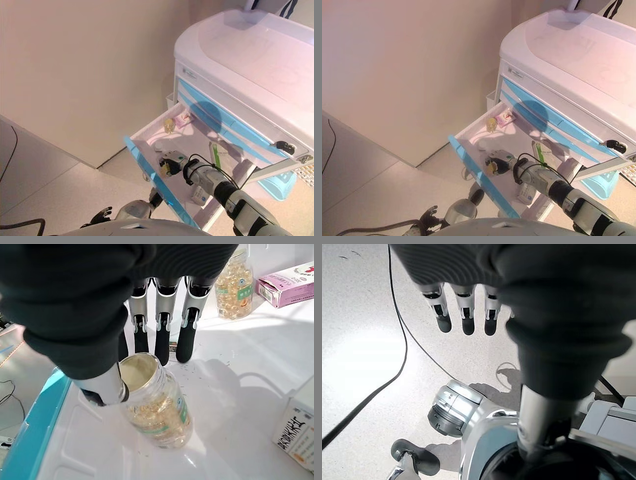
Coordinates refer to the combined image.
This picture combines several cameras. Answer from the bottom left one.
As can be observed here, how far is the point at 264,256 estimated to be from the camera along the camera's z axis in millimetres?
258

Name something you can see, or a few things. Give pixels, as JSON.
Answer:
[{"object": "clear capsule jar", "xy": [157, 409]}]

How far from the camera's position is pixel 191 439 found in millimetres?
153
